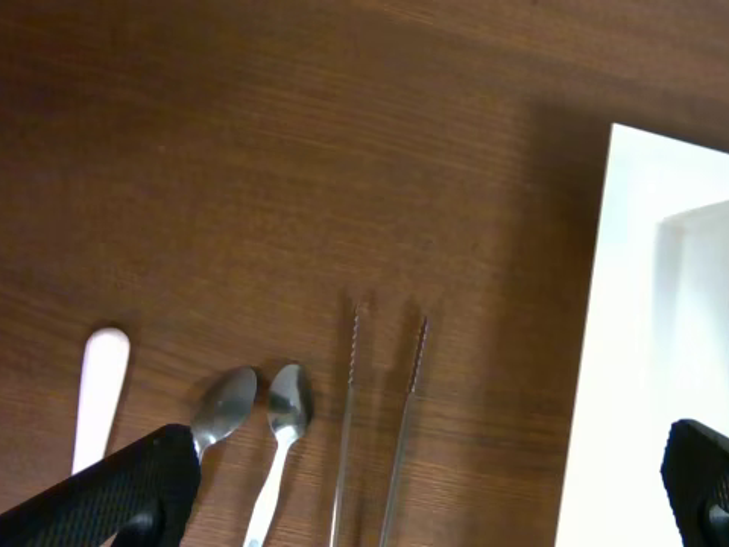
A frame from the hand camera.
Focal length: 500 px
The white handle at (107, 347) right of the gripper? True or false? false
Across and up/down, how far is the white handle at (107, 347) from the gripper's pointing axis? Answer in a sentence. It's 7.1in left and 3.3in down.
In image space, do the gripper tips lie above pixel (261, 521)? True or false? True.
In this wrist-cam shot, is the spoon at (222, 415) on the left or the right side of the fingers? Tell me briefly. Confirmed: left.
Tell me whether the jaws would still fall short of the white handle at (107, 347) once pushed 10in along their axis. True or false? false
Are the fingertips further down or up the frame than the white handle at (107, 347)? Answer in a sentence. The fingertips are further down in the frame.
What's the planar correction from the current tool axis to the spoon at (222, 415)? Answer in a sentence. The gripper should go 4.5in left and 4.4in down.
